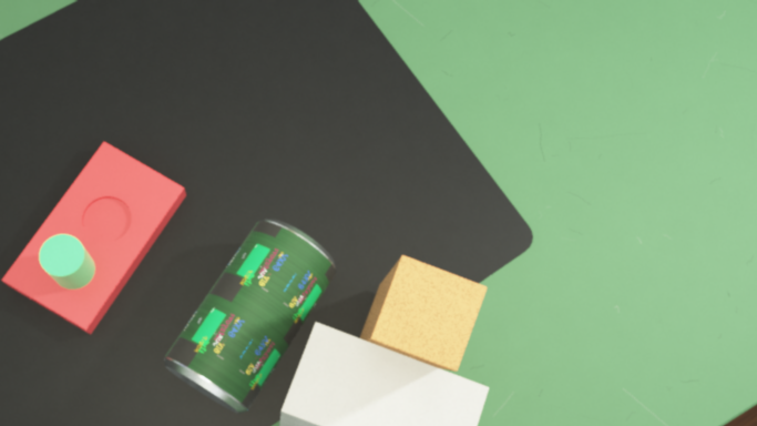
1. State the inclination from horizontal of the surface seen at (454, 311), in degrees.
11
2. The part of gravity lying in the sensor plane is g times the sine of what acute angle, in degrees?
20
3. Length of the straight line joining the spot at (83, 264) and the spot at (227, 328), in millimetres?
109
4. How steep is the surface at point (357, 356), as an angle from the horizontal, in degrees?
0
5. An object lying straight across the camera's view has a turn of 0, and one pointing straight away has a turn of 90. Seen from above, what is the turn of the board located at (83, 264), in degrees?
61
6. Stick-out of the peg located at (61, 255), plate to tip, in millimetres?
37
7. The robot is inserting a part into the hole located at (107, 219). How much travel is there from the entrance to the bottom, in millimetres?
3
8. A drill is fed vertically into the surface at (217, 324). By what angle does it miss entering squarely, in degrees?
20
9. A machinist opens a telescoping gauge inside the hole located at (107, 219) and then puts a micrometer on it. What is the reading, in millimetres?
35
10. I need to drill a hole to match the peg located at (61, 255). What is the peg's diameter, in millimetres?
29
